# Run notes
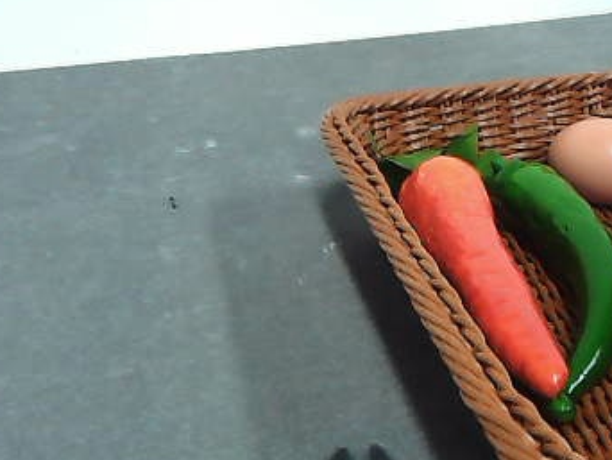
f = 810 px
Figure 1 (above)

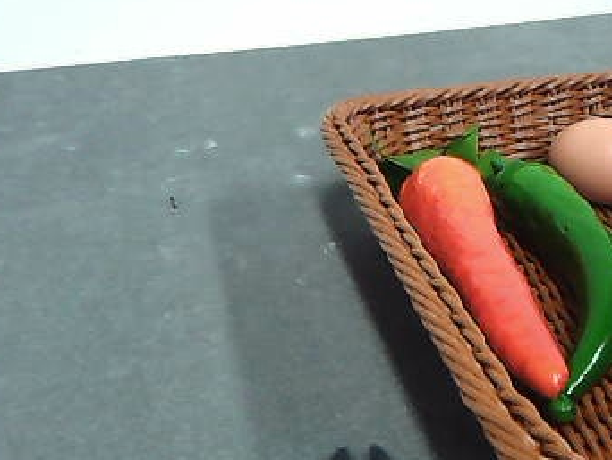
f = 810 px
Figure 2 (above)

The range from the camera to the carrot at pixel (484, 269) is 31.6 cm.
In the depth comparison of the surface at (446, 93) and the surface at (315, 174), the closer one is the surface at (446, 93).
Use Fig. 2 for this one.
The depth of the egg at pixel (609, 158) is 40.4 cm.
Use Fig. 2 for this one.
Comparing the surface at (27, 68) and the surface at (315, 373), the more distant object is the surface at (27, 68).
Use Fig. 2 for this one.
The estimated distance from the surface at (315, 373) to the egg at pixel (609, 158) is 19.0 cm.
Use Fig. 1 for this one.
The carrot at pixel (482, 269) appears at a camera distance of 31.7 cm.
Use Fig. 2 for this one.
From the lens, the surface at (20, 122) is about 61.0 cm away.
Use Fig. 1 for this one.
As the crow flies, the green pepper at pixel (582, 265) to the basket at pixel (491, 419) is 13.5 cm.
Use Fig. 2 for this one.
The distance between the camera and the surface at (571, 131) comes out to 42.3 cm.
